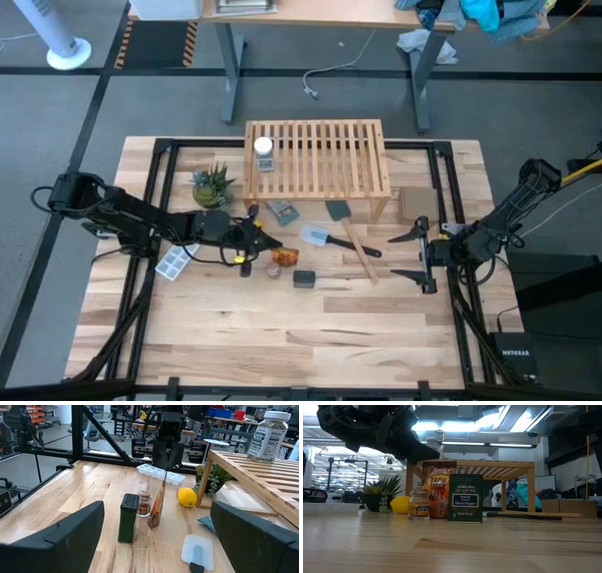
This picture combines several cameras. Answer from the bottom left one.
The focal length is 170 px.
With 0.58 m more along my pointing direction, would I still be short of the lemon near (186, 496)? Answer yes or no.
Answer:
no
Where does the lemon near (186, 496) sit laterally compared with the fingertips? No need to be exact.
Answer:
11 cm to the right
